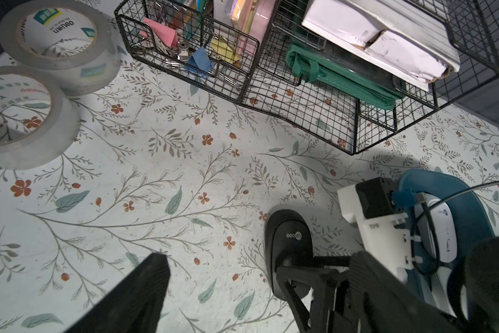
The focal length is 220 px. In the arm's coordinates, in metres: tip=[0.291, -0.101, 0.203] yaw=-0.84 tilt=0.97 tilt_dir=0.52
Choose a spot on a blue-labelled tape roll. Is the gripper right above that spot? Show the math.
Blue-labelled tape roll: at (58, 22)
Going straight down, the gripper lands at: (209, 259)
Gap right in the image ≈ -0.234 m
Gap up in the image ≈ 0.273 m
Image right, in the arm's axes = (cos(yaw), sin(yaw)) = (cos(-0.84), sin(-0.84)) = (0.667, -0.745)
Image up, in the arm's axes = (-sin(yaw), cos(yaw)) = (0.745, 0.667)
Move = gap right · image right + gap up · image up = -0.234 · (0.667, -0.745) + 0.273 · (0.745, 0.667) = (0.047, 0.356) m
New position = tip + move = (0.291, -0.101) + (0.047, 0.356) = (0.338, 0.255) m
Distance to move = √(0.047² + 0.356²) = 0.359 m
Lined up (within 0.02 m)? 0.359 ≥ 0.02, so no
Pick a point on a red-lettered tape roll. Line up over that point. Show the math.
Red-lettered tape roll: at (32, 148)
Going straight down, the gripper lands at: (209, 259)
Gap right in the image ≈ -0.194 m
Gap up in the image ≈ 0.096 m
Image right, in the arm's axes = (cos(yaw), sin(yaw)) = (cos(-0.84), sin(-0.84)) = (0.667, -0.745)
Image up, in the arm's axes = (-sin(yaw), cos(yaw)) = (0.745, 0.667)
Move = gap right · image right + gap up · image up = -0.194 · (0.667, -0.745) + 0.096 · (0.745, 0.667) = (-0.058, 0.209) m
New position = tip + move = (0.291, -0.101) + (-0.058, 0.209) = (0.233, 0.108) m
Distance to move = √((-0.058)² + 0.209²) = 0.217 m
Lined up already (within 0.02 m)? 0.217 ≥ 0.02, so no
